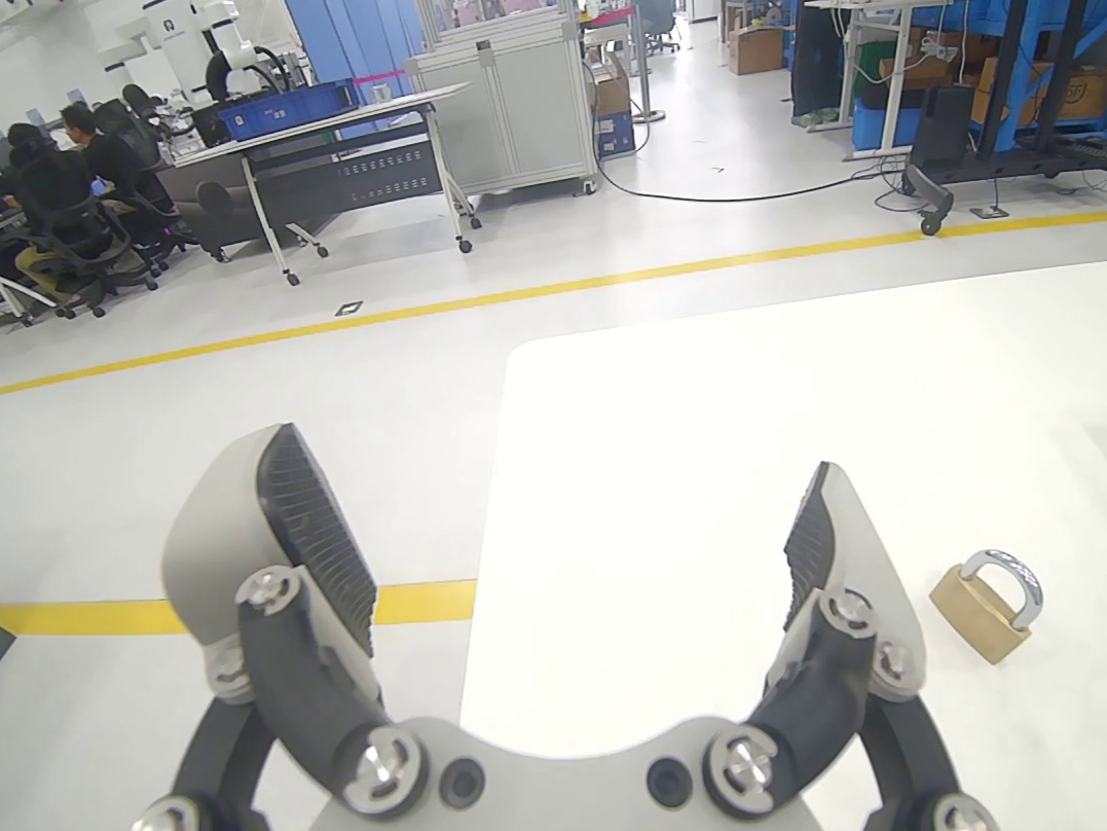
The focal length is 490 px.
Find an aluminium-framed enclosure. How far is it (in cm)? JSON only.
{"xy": [515, 106], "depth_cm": 281.8}
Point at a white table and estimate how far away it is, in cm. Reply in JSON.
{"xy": [762, 414], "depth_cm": 40.3}
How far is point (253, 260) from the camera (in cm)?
332.5
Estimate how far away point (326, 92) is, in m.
2.375
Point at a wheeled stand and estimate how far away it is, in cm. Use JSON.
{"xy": [1049, 172], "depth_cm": 198.4}
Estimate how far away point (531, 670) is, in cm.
29.3
